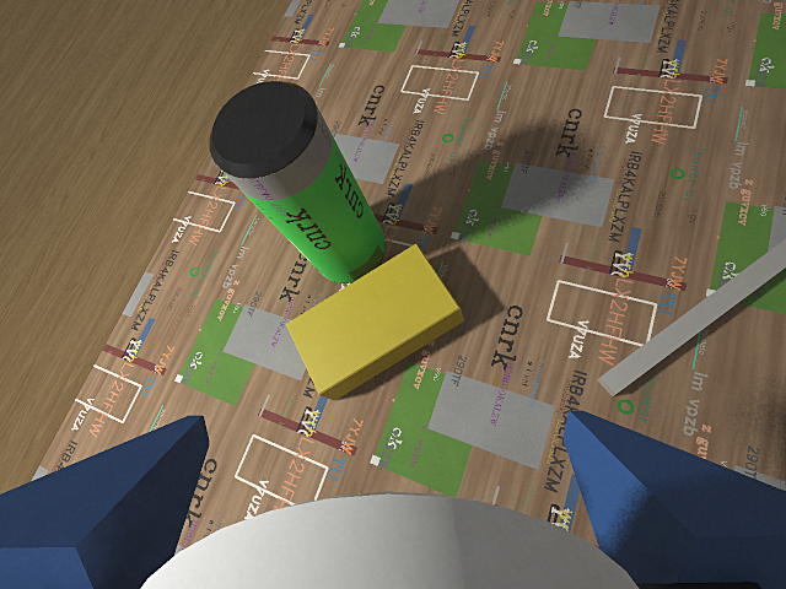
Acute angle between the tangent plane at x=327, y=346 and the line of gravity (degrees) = 90
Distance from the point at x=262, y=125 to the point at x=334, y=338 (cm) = 12.6
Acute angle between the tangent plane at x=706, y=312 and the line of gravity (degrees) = 90
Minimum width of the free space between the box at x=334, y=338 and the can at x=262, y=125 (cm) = 1.0
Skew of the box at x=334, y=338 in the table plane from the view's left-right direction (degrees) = 29
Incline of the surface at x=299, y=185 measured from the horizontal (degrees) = 90
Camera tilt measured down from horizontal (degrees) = 66
